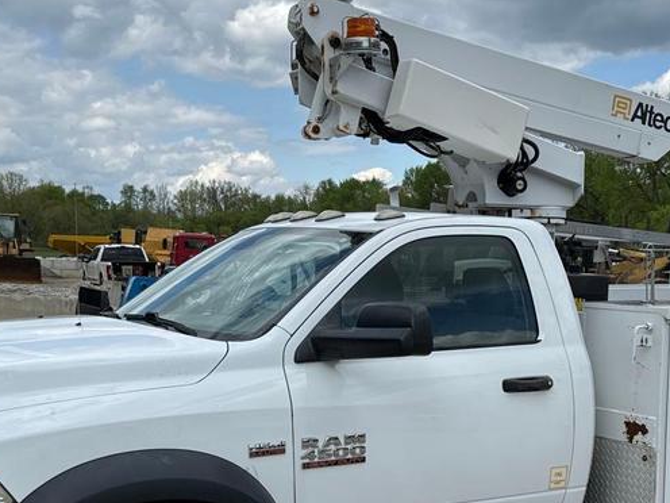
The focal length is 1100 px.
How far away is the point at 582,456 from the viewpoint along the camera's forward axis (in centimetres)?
477

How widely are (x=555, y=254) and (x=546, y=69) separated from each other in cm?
153

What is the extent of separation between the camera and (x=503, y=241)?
486 centimetres

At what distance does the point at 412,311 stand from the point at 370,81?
1.87 metres

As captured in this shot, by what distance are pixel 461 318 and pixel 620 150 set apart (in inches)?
90.5

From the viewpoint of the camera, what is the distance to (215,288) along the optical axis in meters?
4.90

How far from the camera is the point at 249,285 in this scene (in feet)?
15.5

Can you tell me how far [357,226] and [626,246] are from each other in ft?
7.37

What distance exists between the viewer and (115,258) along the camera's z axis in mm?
36455

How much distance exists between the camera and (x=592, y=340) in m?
5.02

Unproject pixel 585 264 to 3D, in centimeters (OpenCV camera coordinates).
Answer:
(135, 7, 587)

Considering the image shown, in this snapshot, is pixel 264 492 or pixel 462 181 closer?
pixel 264 492

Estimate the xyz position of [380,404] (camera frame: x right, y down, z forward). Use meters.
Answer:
(0.18, 0.60, 4.23)

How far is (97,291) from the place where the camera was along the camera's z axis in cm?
780

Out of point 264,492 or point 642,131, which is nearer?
point 264,492

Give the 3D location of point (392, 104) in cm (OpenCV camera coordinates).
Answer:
(29, -71, 547)

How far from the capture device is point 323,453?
4.10m

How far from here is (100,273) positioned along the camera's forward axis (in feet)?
99.2

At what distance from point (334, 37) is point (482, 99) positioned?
0.80 metres

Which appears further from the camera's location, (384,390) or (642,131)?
(642,131)

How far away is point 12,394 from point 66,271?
156 feet
